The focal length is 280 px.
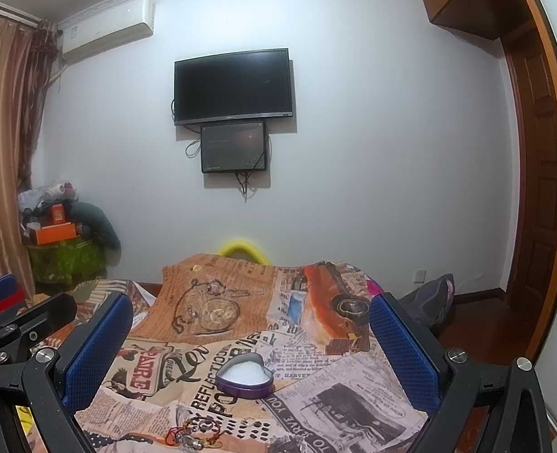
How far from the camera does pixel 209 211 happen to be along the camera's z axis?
168.0 cm

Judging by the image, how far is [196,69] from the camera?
144.6 centimetres

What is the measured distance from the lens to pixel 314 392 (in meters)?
0.420

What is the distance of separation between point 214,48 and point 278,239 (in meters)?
1.278

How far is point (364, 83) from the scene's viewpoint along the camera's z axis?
1483mm

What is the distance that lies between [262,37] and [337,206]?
45.41 inches

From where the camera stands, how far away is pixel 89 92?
155.7 cm

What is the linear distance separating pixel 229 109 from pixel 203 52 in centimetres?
47.6

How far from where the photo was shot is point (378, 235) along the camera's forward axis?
165.8 centimetres

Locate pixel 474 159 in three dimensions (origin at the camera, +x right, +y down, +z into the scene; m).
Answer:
(1.343, -0.434, 1.521)

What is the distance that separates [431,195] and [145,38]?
7.193ft

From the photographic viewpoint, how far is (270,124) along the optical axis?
5.126ft

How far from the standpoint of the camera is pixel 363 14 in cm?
138.4

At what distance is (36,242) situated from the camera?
1.213 metres

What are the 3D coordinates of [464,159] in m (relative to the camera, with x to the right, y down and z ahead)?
(1.258, -0.425, 1.527)

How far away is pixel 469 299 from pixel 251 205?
1759 millimetres

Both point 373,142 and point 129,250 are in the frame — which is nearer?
point 373,142

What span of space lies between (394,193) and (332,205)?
0.396m

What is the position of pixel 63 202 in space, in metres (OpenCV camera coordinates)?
(-1.319, -0.137, 1.353)

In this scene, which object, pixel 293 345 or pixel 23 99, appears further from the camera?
pixel 23 99

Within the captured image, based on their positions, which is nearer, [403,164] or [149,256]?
[403,164]
